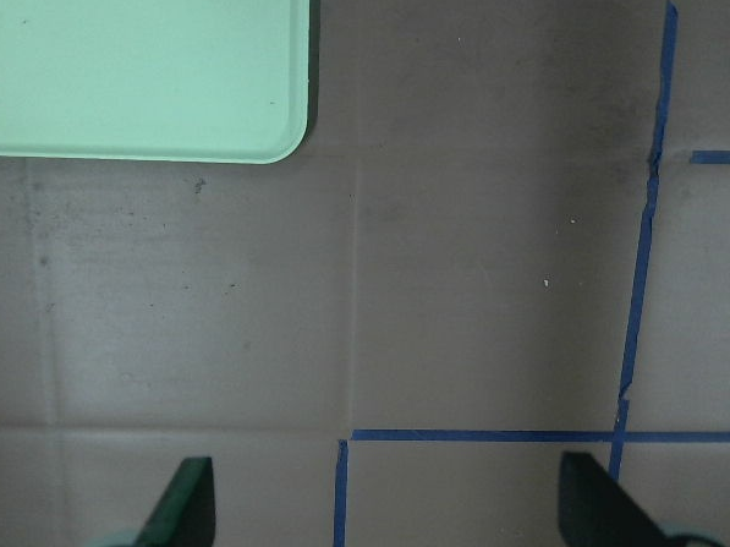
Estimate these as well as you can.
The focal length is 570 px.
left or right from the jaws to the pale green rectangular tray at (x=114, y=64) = left
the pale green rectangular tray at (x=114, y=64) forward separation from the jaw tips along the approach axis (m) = 0.271
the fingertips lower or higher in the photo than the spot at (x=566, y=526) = higher
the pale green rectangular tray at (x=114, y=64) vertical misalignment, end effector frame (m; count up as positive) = 0.177
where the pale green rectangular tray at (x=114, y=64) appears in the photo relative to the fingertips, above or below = above
